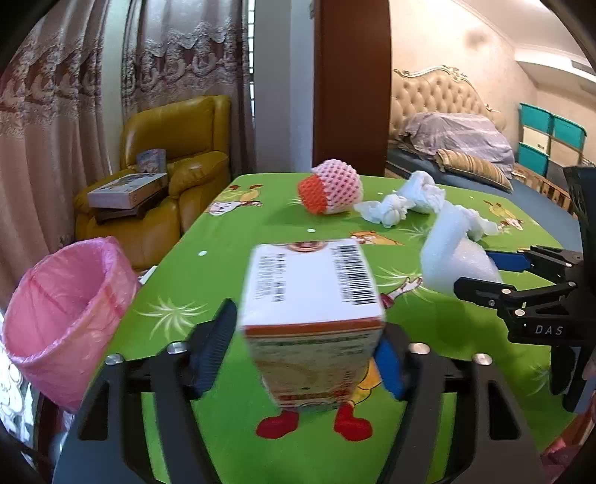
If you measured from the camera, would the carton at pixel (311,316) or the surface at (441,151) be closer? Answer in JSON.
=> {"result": "carton at pixel (311,316)"}
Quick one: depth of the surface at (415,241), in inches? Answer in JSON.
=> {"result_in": 11.2}
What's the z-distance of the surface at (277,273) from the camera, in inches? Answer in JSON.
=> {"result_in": 3.8}
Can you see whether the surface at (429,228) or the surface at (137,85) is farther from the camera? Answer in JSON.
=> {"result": "surface at (137,85)"}
